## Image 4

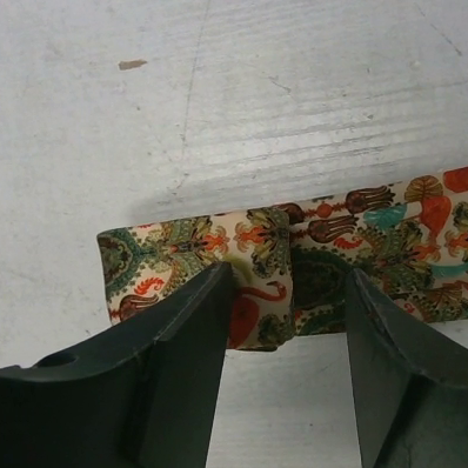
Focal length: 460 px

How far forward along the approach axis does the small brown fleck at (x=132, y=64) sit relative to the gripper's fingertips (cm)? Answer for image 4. It's 9.2 cm.
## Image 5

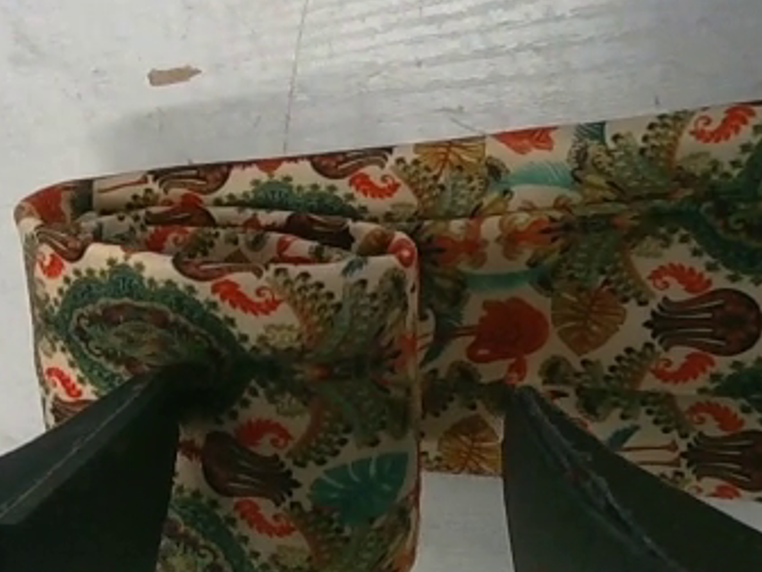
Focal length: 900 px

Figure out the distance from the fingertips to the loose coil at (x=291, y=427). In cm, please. That's about 1.5 cm.
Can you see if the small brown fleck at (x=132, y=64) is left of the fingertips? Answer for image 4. yes
